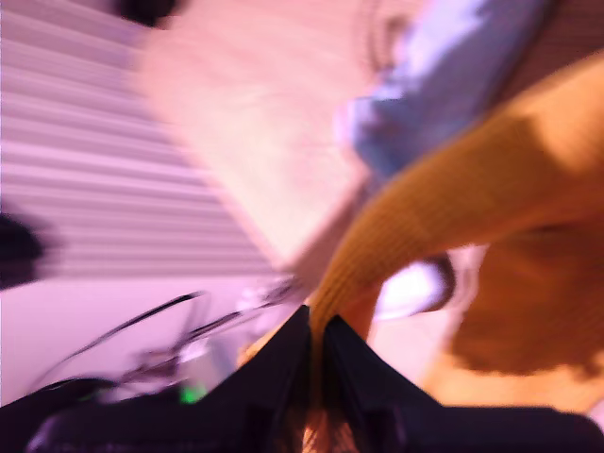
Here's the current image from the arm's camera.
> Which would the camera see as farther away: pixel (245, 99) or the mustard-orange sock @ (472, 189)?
pixel (245, 99)
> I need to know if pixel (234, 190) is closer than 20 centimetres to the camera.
no
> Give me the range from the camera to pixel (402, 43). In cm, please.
26 centimetres
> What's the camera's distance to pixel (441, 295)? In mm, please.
225 millimetres
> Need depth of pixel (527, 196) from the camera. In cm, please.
16 centimetres
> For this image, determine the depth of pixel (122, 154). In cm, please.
82 centimetres
